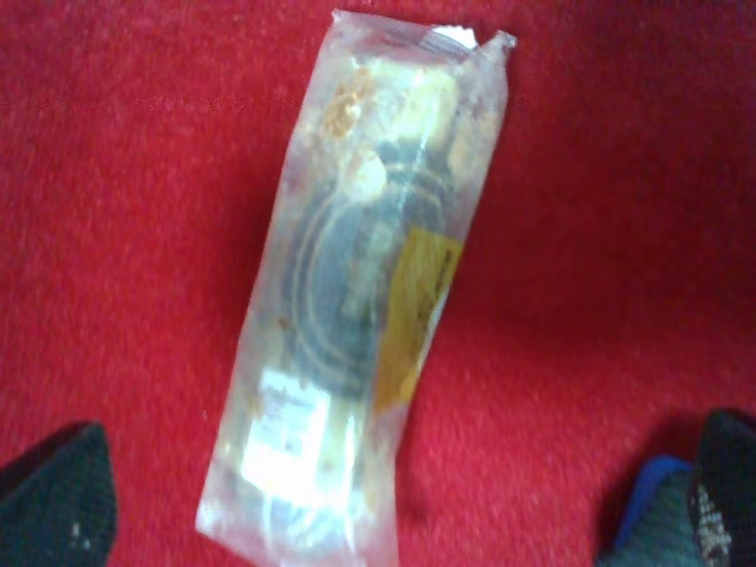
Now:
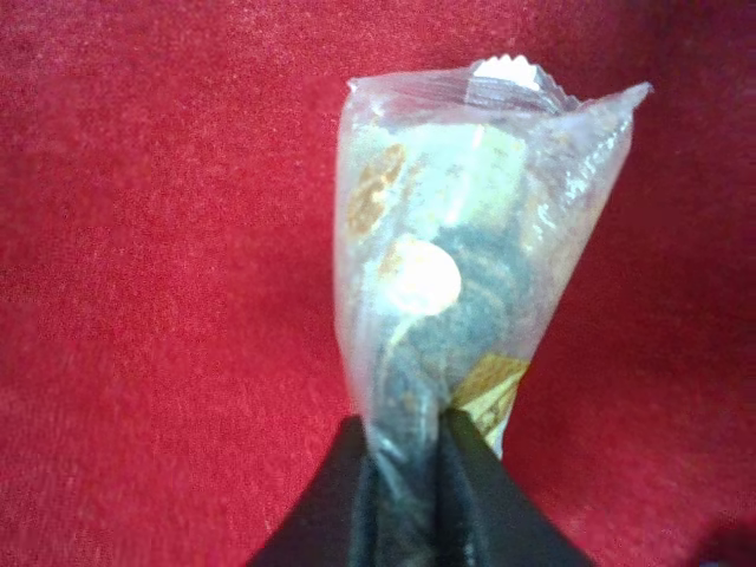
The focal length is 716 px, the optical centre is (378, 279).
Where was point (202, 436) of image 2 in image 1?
[130, 321]
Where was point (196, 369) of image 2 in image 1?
[122, 249]
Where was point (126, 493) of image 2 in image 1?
[49, 379]
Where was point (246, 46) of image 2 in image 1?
out of view
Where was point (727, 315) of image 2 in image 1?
[683, 203]
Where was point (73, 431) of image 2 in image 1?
out of view
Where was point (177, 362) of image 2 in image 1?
[101, 241]
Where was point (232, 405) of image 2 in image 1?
[162, 289]
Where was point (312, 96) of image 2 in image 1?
out of view
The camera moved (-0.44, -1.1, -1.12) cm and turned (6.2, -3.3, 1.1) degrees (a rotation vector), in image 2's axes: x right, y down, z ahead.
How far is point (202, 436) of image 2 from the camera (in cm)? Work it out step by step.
In image 1: (130, 321)
Lens distortion: small
Corrected for the turn = (130, 321) rotated by (-6.2, 3.3, -1.1) degrees = (174, 402)
Disparity in y = 402 − 436 = -34 px
Pixels from centre = 402 − 279 = 123 px
Depth = (focal length × move down − pixels from centre × move ahead) ÷ disparity = (716 × (-1.1) − 123 × (-1.12)) ÷ (-34) = (-787.6 − (-137.76)) ÷ (-34) = -649.84 ÷ (-34) = 19.1 cm
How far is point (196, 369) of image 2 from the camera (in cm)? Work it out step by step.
In image 1: (122, 249)
Lens distortion: small
Corrected for the turn = (122, 249) rotated by (-6.2, 3.3, -1.1) degrees = (167, 331)
Disparity in y = 331 − 369 = -38 px
Pixels from centre = 331 − 279 = 52 px
Depth = (focal length × move down − pixels from centre × move ahead) ÷ disparity = (716 × (-1.1) − 52 × (-1.12)) ÷ (-38) = (-787.6 − (-58.24)) ÷ (-38) = -729.36 ÷ (-38) = 19.2 cm
